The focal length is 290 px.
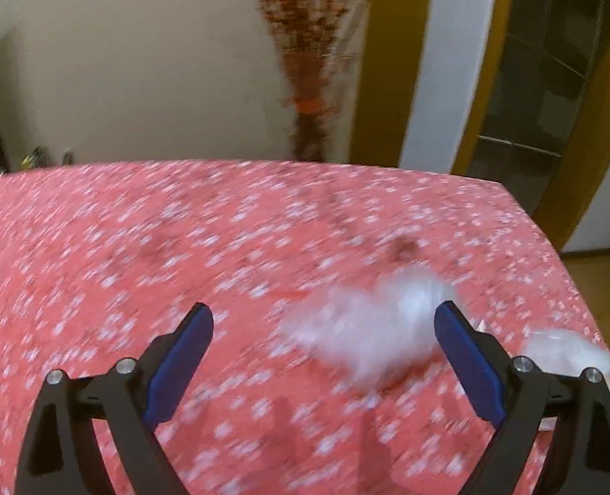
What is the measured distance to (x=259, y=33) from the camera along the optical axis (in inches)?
22.58

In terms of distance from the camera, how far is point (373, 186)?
0.333 meters

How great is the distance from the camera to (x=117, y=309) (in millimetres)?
192

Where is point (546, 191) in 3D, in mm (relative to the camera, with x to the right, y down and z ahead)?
(1434, -311, 1247)

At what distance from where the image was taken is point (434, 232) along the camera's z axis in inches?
10.86

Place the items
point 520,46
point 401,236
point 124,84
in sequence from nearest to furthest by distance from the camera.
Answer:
point 401,236 → point 124,84 → point 520,46

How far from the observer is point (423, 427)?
14.4cm

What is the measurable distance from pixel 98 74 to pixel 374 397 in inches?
39.02

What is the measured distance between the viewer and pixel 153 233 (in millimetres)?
257

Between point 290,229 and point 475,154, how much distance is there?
124.5cm

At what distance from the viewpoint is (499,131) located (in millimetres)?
1036

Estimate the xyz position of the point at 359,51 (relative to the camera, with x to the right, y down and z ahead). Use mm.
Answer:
(132, -498, 601)

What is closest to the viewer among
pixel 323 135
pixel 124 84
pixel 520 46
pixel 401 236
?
pixel 401 236

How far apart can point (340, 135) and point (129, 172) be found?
59.6 cm

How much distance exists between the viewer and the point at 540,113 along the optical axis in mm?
935

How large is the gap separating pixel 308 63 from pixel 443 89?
0.542 m

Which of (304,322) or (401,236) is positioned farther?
(401,236)

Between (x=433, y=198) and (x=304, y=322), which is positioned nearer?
(x=304, y=322)

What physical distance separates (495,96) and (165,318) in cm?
136.1

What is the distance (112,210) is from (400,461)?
1.171 feet

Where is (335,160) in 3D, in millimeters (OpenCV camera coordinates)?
(89, -260, 829)

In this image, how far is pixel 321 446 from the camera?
5.44 inches

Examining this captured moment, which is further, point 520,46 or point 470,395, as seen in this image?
point 520,46
